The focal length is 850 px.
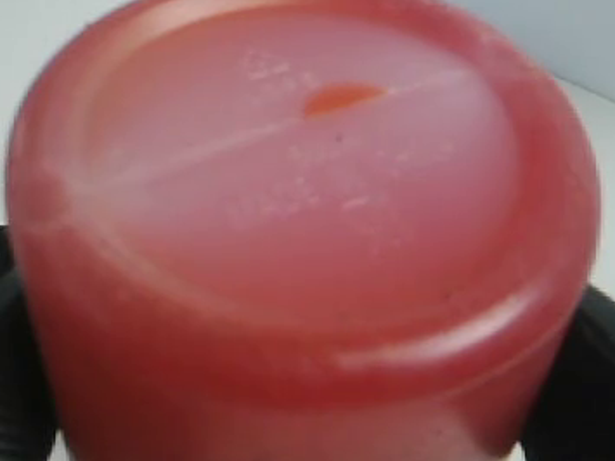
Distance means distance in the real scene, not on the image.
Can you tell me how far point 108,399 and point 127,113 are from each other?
0.029 meters

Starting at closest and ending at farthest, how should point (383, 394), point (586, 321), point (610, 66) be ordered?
point (383, 394), point (586, 321), point (610, 66)

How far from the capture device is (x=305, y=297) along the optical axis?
7.9 cm

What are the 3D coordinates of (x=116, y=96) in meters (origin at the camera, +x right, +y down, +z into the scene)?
(-0.021, -0.015, 0.092)

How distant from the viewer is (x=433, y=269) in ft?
0.270

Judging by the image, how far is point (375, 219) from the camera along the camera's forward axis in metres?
0.085

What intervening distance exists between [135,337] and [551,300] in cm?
4.0

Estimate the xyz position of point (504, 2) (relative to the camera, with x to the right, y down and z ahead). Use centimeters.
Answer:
(15.2, -17.5, 64.8)

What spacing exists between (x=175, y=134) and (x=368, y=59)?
2.5 cm

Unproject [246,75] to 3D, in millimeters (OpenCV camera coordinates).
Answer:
(-7, -18, 95)

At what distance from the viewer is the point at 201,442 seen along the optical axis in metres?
0.081

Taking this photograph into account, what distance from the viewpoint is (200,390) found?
0.250ft

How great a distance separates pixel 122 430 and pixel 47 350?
0.013 m

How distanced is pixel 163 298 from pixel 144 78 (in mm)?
29

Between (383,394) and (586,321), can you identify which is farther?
(586,321)

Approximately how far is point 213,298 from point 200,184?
0.013 metres

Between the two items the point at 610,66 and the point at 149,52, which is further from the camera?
the point at 610,66

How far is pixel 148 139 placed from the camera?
0.290 feet

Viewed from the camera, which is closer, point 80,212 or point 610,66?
point 80,212

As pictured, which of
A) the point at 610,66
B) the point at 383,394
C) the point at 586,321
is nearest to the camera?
the point at 383,394

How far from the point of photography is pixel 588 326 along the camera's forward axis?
0.100 m

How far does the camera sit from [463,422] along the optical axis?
3.34 inches

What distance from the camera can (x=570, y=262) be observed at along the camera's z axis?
8.8cm
